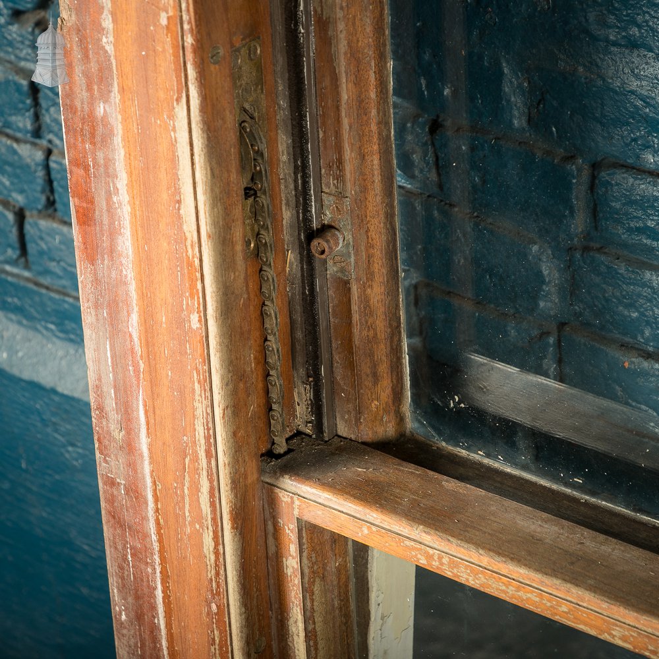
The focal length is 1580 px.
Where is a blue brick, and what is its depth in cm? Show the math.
Position in the image: (509, 185)
Edge pixels: (437, 153), (574, 214)
Size in pixels = sqrt((574 - 437)^2 + (214 - 153)^2) = 150 px
Actual size: about 15.0 cm
Depth = focal length * actual size / size in pixels = 1580 * 15.0 / 150 = 158.0 cm
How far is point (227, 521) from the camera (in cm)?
171.5
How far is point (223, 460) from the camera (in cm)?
168.4
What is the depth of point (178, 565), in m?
1.767
